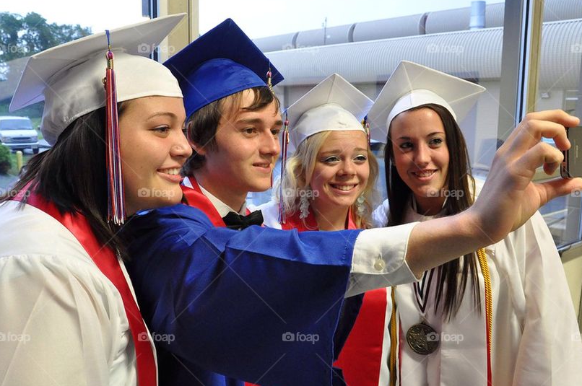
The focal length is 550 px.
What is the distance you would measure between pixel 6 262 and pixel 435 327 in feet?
3.78

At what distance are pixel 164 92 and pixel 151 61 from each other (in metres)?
0.08

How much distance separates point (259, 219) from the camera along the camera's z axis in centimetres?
140

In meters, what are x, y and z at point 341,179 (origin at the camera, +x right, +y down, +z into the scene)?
(0.16, -0.04, 1.71)

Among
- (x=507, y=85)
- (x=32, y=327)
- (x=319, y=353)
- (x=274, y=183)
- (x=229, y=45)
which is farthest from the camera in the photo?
(x=507, y=85)

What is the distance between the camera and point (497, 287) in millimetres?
1568

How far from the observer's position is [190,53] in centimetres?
132

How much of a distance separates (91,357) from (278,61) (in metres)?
1.71

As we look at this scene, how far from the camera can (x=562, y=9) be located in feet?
10.4

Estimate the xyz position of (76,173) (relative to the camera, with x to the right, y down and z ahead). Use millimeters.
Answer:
(-372, -34, 952)

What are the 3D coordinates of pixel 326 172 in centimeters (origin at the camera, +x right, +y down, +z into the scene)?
(11, -6, 169)

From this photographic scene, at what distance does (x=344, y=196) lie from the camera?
5.56 ft

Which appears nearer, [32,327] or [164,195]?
[32,327]

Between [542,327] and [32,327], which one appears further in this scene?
[542,327]

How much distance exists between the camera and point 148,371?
0.95 m

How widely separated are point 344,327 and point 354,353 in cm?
46

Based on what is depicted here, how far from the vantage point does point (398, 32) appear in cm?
285

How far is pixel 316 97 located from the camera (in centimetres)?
180

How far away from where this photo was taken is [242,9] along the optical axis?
2052 mm

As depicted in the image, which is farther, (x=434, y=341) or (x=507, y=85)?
(x=507, y=85)

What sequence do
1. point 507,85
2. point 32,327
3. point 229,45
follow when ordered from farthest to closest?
1. point 507,85
2. point 229,45
3. point 32,327

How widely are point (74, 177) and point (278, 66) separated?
58.2 inches

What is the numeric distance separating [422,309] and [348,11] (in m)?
1.61
